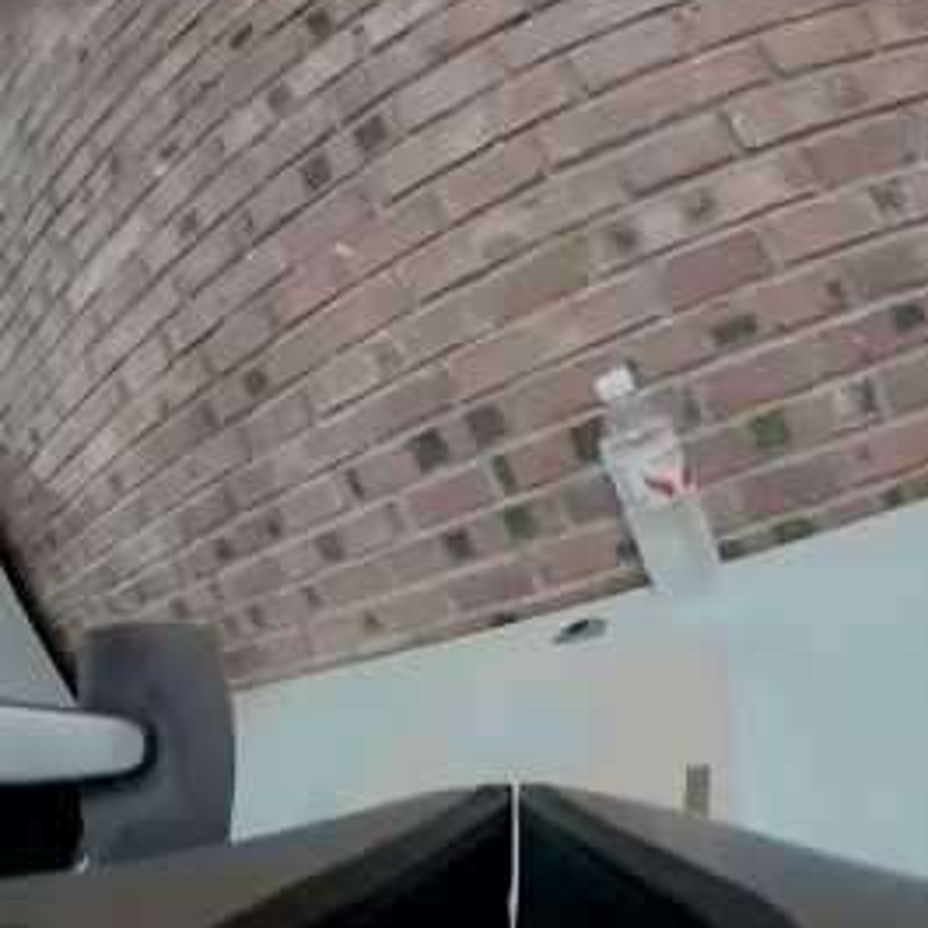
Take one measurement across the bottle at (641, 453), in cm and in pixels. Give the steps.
Real size ~ 22.4 cm
Opposite edges: (610, 372), (696, 594)
Size in the image = sqrt((696 - 610)**2 + (594 - 372)**2) = 238 px
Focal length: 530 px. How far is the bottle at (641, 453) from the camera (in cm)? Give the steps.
Distance from the camera = focal length * real size / size in the image = 530 * 22.4 / 238 = 49.9 cm
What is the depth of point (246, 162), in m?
0.544
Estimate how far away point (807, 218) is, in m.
0.436
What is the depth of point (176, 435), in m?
0.700
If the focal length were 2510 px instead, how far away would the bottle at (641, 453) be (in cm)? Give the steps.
Distance from the camera = focal length * real size / size in the image = 2510 * 22.4 / 238 = 236.2 cm
